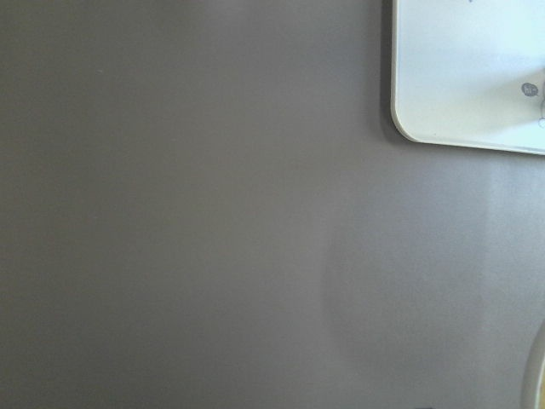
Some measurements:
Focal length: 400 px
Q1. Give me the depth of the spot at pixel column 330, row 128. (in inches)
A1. 15.0

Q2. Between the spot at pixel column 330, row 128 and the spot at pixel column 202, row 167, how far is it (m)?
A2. 0.131

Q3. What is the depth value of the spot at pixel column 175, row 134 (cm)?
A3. 33.3

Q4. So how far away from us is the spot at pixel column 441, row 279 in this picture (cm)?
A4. 41.9

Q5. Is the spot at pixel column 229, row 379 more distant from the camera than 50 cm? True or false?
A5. False

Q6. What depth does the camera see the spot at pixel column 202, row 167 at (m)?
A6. 0.338

